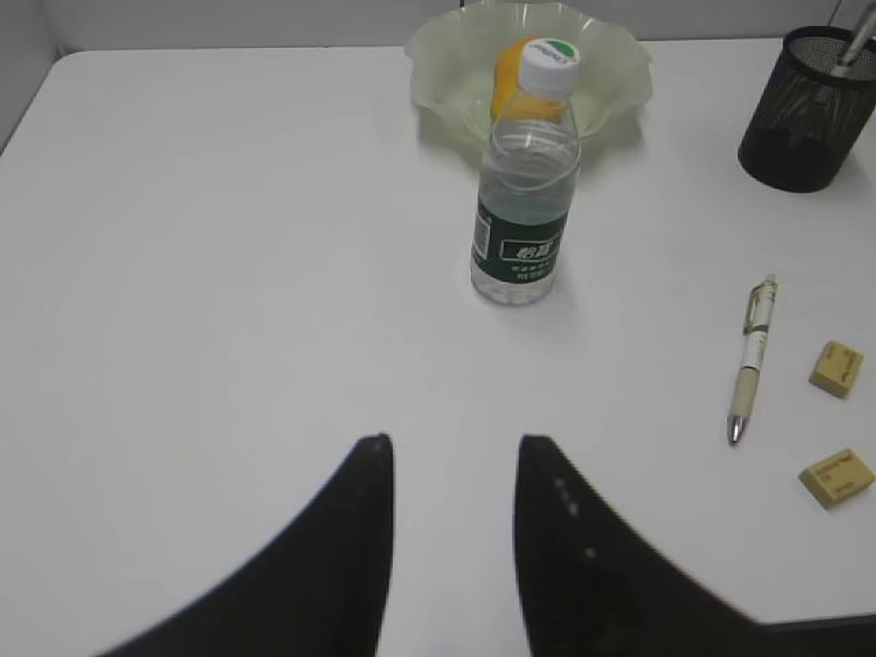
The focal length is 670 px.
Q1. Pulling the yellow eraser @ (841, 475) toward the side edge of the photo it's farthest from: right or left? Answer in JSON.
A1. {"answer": "left"}

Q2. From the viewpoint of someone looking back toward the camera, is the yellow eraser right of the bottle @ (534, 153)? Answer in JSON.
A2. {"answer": "no"}

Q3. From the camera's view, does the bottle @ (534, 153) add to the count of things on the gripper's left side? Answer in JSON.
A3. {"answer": "no"}

